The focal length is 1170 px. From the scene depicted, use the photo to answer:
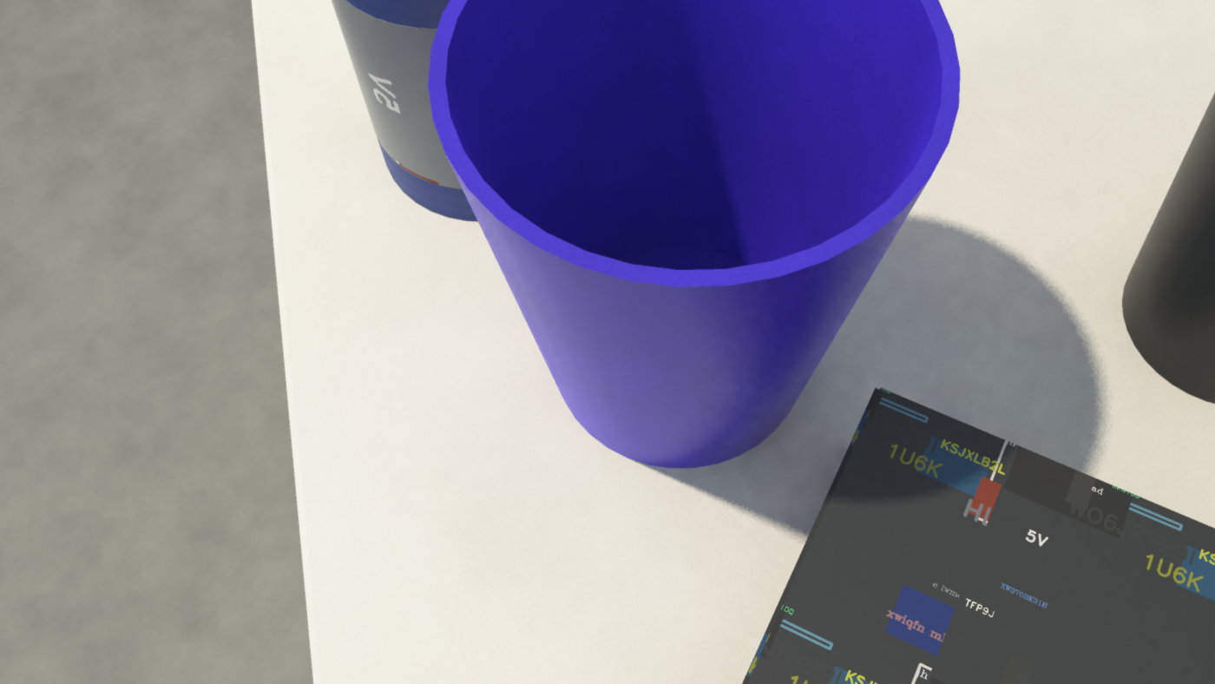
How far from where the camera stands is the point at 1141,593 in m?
0.229

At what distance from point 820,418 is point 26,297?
92.7 centimetres

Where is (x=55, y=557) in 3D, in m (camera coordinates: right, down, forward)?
(-0.428, 0.168, 0.910)

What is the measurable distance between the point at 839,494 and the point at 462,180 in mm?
105

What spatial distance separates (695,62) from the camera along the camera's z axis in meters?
0.256

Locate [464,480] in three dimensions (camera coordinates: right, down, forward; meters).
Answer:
(-0.034, 0.033, 0.282)

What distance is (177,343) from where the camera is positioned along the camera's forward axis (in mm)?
997

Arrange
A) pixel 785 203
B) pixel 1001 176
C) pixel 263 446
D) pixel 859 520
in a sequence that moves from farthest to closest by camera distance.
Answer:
pixel 263 446
pixel 1001 176
pixel 785 203
pixel 859 520

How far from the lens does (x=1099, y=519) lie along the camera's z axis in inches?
9.32

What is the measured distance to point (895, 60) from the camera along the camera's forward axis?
21.8cm

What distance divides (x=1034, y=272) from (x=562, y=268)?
6.54 inches

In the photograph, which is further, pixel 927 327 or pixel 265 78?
pixel 265 78

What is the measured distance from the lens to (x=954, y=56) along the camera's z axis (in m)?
0.199

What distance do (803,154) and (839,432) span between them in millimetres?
69

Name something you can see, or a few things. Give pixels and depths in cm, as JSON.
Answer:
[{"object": "cup", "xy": [690, 187], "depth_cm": 28.8}]

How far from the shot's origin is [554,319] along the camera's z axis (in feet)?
0.706

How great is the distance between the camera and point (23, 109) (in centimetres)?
112.4

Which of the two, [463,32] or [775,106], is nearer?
[463,32]
